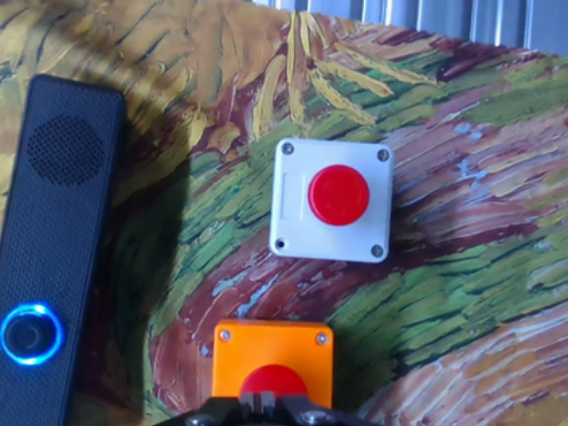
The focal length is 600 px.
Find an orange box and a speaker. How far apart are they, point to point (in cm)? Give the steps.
Orange box: pixel (254, 343), depth ~ 36.3 cm
Speaker: pixel (69, 148), depth ~ 37.4 cm
Gap across the image ~ 16.4 cm
Depth gap = 37.4 - 36.3 = 1.1 cm
Straight-line distance = sqrt(gap across the image**2 + depth gap**2) = sqrt(16.4**2 + 1.1**2) = 16.4 cm
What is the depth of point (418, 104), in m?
0.432
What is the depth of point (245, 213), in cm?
42.6
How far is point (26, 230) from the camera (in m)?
0.371
